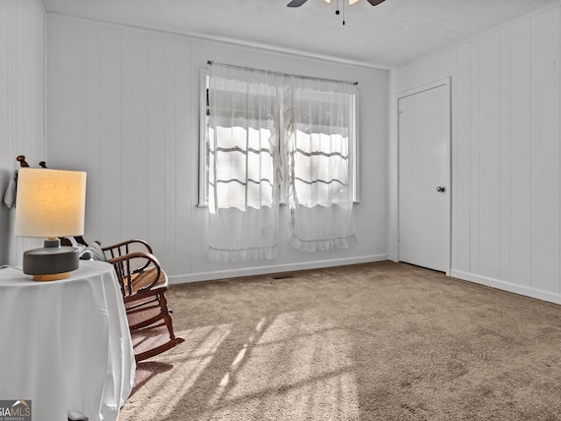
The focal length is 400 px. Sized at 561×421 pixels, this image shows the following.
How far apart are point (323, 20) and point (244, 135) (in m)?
1.43

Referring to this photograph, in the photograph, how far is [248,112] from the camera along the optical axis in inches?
175

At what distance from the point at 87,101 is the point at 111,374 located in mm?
3018

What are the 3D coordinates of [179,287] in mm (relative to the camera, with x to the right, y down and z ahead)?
(-1043, 798, 4122)

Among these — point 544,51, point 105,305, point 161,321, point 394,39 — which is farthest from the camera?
point 394,39

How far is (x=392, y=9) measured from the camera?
3.63 meters

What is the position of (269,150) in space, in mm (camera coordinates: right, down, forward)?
(-126, -696, 4587)

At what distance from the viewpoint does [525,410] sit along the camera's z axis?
1771 mm

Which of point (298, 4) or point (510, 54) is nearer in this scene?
point (298, 4)

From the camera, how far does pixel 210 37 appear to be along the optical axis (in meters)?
4.30

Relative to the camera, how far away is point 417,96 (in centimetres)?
500

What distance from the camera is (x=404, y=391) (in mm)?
1942

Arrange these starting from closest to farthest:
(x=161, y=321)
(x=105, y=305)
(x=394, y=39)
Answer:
(x=105, y=305) → (x=161, y=321) → (x=394, y=39)

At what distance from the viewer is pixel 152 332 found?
2.80m

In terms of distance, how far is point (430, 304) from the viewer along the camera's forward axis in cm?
346

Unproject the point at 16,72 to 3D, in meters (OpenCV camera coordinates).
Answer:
(-1.68, -0.88, 2.54)

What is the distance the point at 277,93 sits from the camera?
4.63 m

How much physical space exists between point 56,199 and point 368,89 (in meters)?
4.44

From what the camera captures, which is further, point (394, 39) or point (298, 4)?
point (394, 39)

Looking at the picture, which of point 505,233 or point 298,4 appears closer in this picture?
point 298,4

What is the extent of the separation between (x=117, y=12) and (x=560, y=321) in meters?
4.59

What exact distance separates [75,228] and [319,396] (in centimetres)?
140

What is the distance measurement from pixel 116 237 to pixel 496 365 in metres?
3.42
